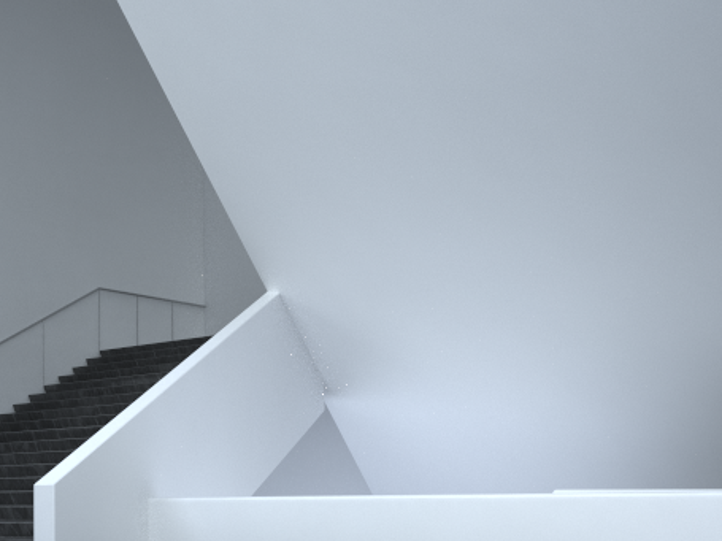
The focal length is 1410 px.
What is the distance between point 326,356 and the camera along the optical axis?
19239mm

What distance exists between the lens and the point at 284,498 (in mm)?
13227

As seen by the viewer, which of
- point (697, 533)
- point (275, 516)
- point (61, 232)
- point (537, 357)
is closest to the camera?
point (697, 533)

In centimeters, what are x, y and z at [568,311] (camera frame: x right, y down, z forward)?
(217, 44, 1477)

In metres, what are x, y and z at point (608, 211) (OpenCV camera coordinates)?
(2.28, -0.54, 13.06)

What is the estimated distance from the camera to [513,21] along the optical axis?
38.8 feet

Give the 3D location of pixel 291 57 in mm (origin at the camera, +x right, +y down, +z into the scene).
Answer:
(-703, -2127, 14176)

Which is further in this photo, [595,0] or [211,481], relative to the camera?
[211,481]

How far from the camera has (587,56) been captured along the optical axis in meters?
11.6

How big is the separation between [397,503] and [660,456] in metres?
4.81

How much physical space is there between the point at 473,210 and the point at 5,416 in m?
10.4

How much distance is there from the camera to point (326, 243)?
16742 mm

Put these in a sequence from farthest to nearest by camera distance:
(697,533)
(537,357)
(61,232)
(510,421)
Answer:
(61,232) → (510,421) → (537,357) → (697,533)

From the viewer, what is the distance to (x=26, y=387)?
2264cm

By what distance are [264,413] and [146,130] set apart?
397 inches

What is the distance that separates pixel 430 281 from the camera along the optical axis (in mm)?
15972

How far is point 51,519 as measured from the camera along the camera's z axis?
42.1ft

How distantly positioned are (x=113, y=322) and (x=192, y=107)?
9548 millimetres

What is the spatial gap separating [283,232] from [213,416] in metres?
2.45

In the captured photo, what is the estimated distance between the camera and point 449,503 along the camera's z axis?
11845mm

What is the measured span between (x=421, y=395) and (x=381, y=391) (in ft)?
2.65

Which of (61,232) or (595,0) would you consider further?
(61,232)

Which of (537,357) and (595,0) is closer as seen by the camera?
(595,0)
